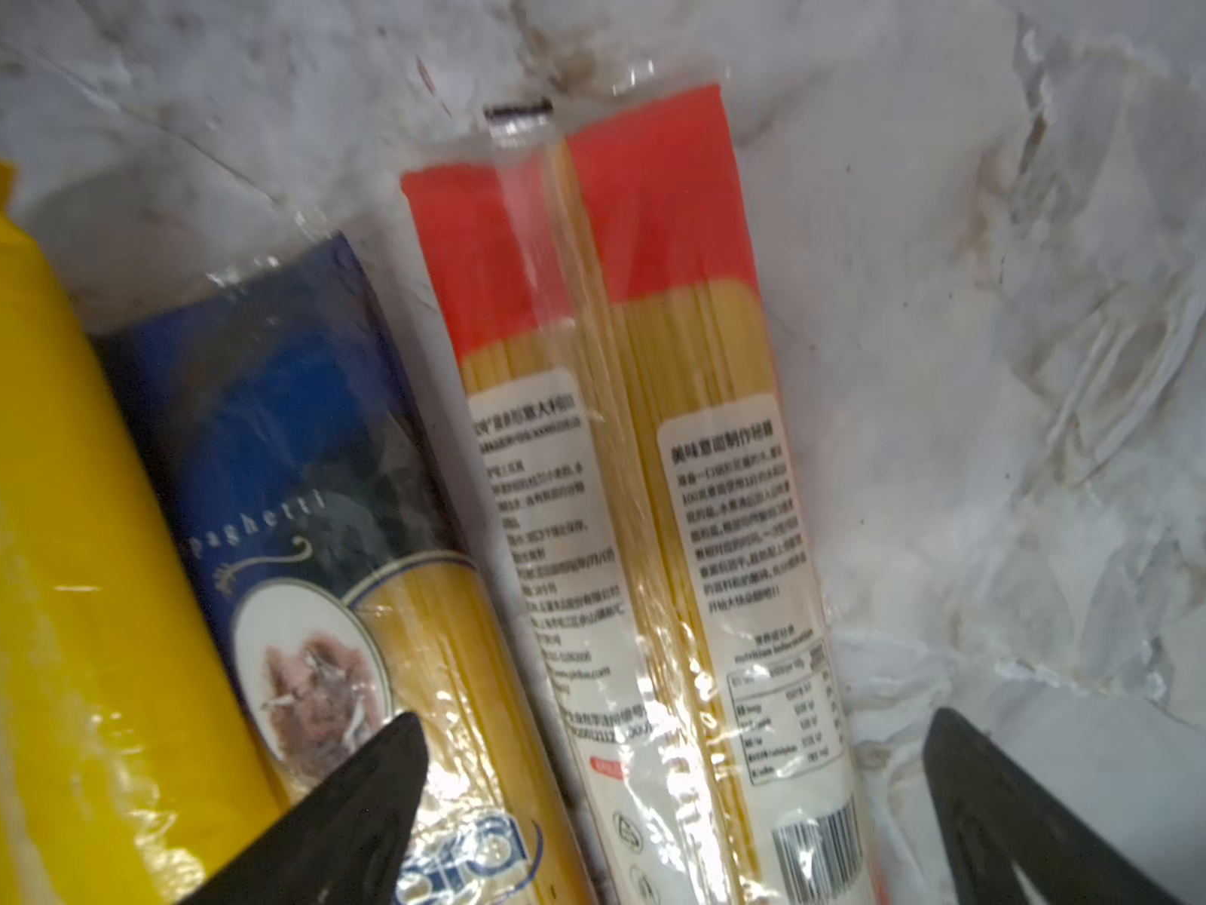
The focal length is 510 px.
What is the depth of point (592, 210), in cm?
12.4
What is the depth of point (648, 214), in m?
0.126
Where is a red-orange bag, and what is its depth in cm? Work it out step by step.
Pixel: (654, 471)
Edge pixels: (510, 547), (795, 490)
Size in the image = sqrt((795 - 510)**2 + (547 - 490)**2) = 291 px
Physical size ~ 7.8 cm
Depth = focal length * physical size / size in the image = 510 * 7.8 / 291 = 13.7 cm
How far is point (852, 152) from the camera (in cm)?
14.8
